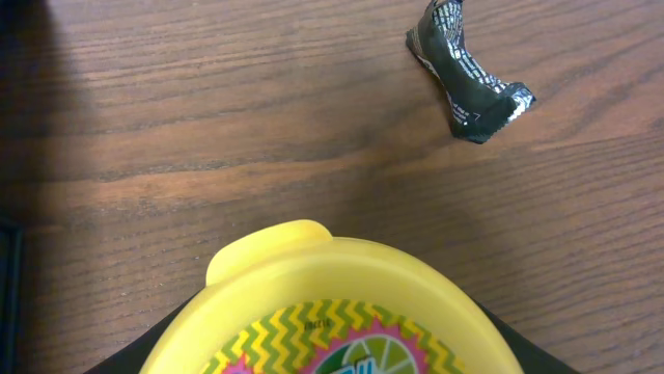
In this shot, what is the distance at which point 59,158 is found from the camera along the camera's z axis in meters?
0.156

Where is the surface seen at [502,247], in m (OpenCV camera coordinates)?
(0.072, 0.026, 0.140)

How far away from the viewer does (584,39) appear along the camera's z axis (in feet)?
0.637

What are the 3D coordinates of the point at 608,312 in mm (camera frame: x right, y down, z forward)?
(108, 49, 129)

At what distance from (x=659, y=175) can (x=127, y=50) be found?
10.91 inches

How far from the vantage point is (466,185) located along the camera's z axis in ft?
0.499

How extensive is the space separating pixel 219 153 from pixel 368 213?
2.95 inches

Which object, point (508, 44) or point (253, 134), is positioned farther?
point (508, 44)

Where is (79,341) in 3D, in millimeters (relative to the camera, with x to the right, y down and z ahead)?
(-92, 57, 123)

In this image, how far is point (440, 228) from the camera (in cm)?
14.3

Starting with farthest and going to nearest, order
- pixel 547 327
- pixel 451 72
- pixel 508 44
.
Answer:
pixel 508 44
pixel 451 72
pixel 547 327

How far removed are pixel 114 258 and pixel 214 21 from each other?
5.57 inches

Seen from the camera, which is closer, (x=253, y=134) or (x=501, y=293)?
(x=501, y=293)

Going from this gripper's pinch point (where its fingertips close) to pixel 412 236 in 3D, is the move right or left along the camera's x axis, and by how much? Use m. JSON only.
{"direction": "right", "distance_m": 0.035}

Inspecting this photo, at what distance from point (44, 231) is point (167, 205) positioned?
5.1 centimetres

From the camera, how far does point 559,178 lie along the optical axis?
0.154 metres

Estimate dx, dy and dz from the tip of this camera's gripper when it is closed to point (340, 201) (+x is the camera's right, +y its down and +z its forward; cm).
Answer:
(0.5, -2.8, 5.3)

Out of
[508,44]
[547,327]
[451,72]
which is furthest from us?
[508,44]

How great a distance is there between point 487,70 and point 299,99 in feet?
0.341

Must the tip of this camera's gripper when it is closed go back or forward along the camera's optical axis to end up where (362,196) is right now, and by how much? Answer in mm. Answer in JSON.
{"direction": "forward", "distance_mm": 54}

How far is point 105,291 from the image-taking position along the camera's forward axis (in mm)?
130

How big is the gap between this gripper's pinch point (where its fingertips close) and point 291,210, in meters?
0.059

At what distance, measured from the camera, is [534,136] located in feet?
0.539

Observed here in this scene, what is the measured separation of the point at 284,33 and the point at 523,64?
135mm

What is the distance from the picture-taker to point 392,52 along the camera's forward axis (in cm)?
18.8

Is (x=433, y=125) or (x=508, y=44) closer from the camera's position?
(x=433, y=125)

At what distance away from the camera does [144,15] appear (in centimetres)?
19.9
